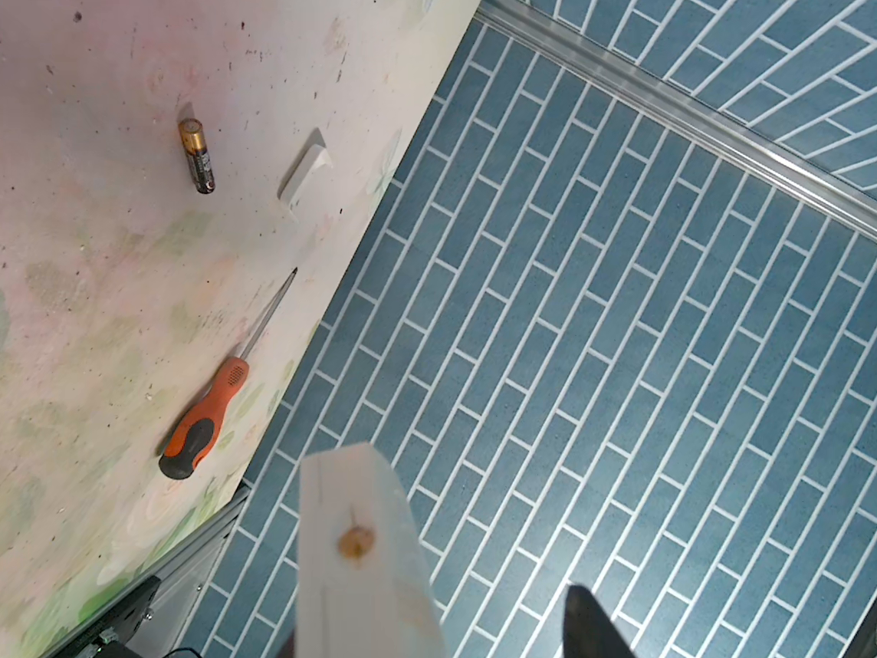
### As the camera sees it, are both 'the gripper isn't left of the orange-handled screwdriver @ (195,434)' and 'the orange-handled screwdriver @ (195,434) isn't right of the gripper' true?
Yes.

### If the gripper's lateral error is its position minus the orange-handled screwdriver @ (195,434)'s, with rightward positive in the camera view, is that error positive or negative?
Positive.

